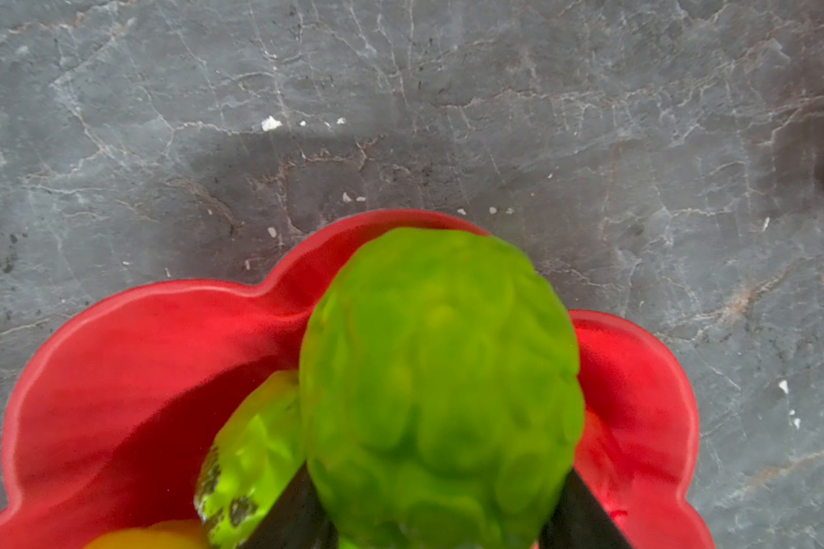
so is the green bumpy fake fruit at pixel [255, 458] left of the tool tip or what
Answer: yes
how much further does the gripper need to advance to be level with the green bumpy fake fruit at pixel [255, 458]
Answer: approximately 10mm
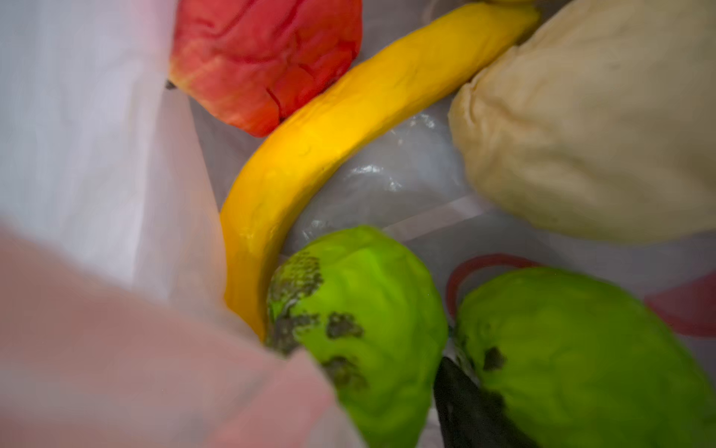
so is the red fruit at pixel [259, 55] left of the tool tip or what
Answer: yes
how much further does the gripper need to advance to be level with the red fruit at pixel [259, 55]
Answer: approximately 27mm
